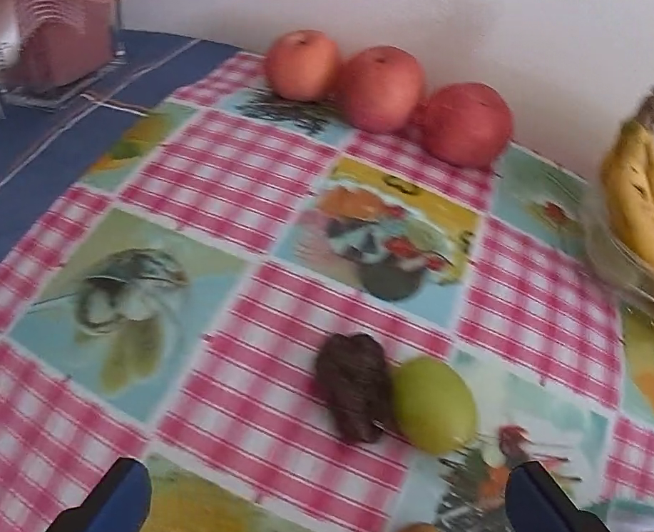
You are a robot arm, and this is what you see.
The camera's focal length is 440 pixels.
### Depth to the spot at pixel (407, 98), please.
0.330 m

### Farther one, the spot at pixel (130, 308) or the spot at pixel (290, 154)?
the spot at pixel (290, 154)

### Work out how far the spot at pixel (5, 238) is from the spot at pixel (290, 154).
0.219 m

